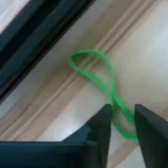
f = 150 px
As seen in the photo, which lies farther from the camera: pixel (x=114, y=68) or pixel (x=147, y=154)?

Pixel (x=114, y=68)

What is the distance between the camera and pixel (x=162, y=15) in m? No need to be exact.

0.09m

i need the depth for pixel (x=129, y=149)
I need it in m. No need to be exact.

0.11m

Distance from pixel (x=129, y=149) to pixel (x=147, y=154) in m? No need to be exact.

0.04m

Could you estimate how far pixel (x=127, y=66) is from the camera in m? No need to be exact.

0.10m

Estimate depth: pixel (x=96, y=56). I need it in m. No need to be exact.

0.10m

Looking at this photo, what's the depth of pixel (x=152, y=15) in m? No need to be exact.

0.09m

